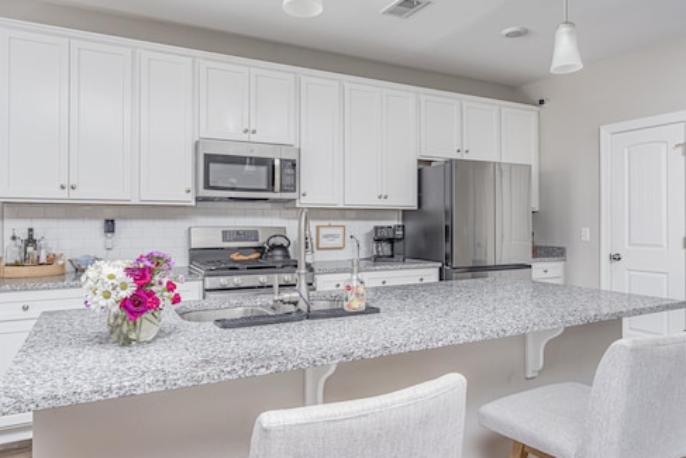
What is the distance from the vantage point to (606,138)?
4.26 m

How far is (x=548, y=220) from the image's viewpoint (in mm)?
4873

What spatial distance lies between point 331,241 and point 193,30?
1991 mm

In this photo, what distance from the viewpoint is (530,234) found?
4296 mm

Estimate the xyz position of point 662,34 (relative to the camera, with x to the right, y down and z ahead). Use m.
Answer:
(2.48, -1.51, 3.67)

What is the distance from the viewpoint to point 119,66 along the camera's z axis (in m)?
3.12

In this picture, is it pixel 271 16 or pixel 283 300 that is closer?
pixel 283 300

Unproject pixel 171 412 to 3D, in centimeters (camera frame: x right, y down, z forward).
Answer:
(-47, 50, 135)

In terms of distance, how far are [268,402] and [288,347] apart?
38cm

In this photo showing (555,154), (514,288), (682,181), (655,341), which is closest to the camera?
(655,341)

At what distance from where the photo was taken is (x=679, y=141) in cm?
374

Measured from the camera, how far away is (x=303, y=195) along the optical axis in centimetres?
373

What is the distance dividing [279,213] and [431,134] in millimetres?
1522

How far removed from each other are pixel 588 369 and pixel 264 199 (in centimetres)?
232

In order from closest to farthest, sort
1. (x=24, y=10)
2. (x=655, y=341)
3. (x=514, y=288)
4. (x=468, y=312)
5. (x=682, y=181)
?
(x=655, y=341)
(x=468, y=312)
(x=514, y=288)
(x=24, y=10)
(x=682, y=181)

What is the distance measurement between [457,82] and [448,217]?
1746 mm

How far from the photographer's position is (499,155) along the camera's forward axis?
183 inches

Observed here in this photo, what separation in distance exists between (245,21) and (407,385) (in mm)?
2877

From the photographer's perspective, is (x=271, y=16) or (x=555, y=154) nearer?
(x=271, y=16)

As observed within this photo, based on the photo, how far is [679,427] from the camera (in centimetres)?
137

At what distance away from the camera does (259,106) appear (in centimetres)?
355

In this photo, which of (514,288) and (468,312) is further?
(514,288)

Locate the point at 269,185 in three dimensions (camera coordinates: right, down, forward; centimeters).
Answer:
(-53, -32, 351)
